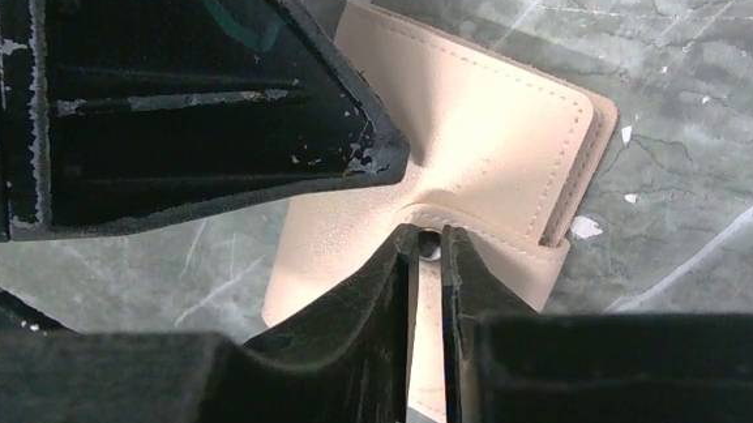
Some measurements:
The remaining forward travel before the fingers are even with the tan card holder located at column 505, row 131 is 18 mm.
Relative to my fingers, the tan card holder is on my right.
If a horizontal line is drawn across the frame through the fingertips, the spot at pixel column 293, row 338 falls below it.
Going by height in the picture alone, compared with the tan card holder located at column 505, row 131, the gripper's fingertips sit lower.
